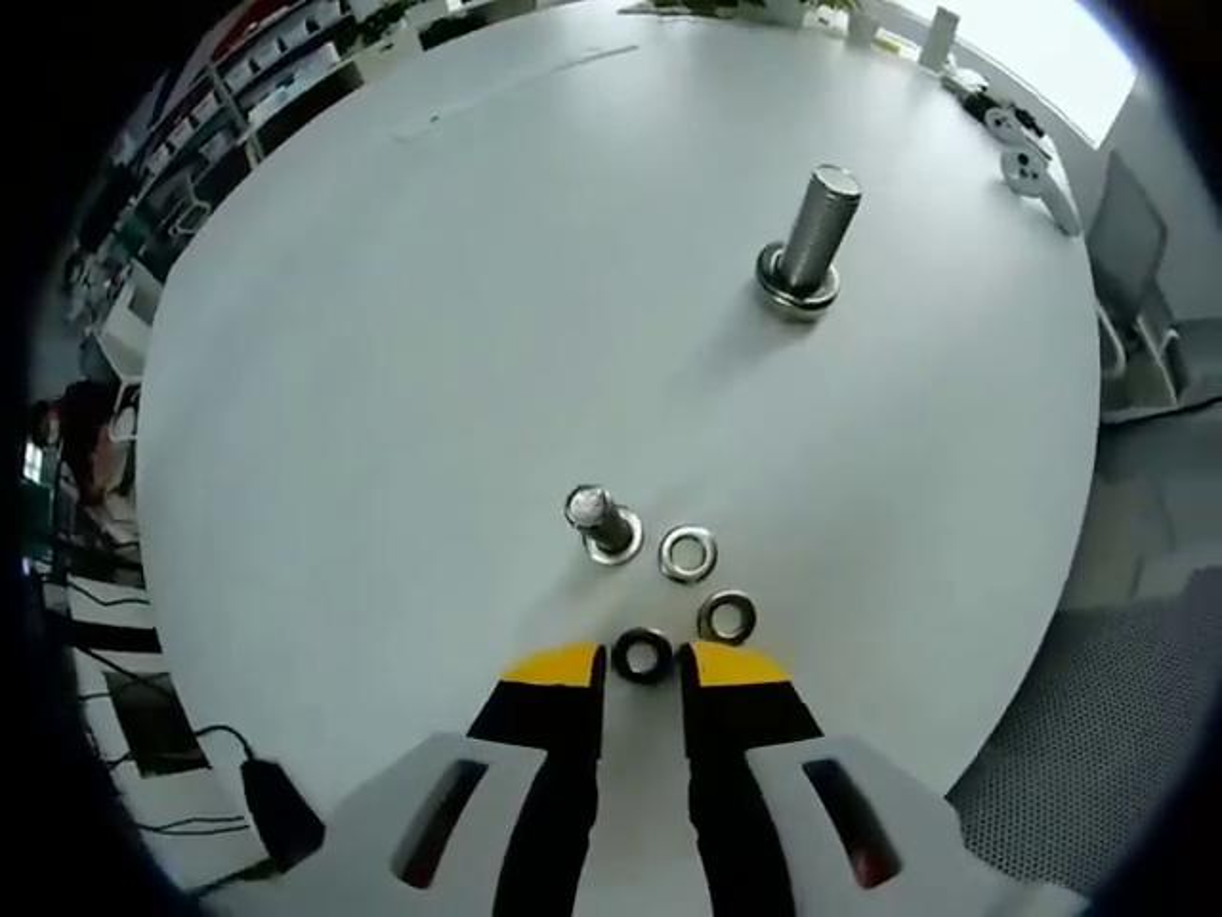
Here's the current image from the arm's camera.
With respect to the small steel washer seen at (684, 533), what is the relative position of the silver washer seen at (596, 553) along the camera's left/right, up/down and forward/back axes?

Left 2.9 centimeters, down 0.6 centimeters, back 0.1 centimeters

Is the gripper opening of 3 centimeters wide enough to fit around the small steel washer seen at (684, 533)? Write 1 for yes and 0 for no.

1

